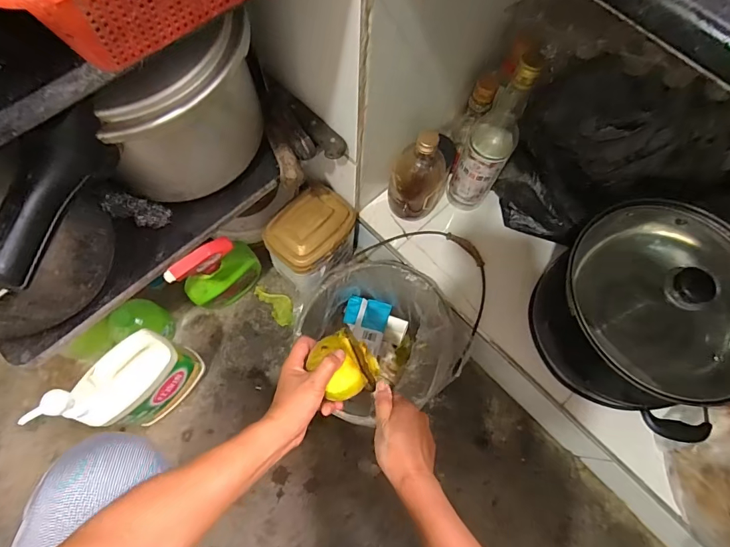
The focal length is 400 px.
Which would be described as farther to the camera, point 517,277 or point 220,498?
point 517,277

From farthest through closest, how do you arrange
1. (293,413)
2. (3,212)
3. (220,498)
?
1. (293,413)
2. (220,498)
3. (3,212)

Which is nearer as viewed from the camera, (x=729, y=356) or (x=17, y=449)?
(x=729, y=356)

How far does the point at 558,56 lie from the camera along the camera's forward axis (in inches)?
22.12

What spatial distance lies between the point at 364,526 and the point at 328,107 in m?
0.646

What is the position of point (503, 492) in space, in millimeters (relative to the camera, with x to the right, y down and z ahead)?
(241, 380, 692)

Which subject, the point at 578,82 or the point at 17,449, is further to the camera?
the point at 17,449

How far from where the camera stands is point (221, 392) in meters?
0.717

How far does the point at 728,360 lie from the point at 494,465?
0.379 metres

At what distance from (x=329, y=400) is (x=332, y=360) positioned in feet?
0.228

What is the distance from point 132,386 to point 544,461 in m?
0.668

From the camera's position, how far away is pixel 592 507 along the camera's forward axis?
67.2 cm

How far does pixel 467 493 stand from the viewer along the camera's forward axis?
2.335ft

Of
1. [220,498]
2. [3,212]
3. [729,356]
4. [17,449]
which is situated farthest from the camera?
[17,449]

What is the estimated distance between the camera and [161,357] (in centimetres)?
55.7

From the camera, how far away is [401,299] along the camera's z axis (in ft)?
2.266

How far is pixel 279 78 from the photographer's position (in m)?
0.559

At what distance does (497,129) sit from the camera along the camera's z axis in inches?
22.64

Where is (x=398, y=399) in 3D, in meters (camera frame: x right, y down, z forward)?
(0.041, 0.153, 0.486)

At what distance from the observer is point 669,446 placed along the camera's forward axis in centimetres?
56.9

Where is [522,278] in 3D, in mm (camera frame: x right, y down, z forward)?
(282, 9, 715)

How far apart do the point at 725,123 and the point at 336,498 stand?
78.4 cm

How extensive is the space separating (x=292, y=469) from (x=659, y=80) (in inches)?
30.79
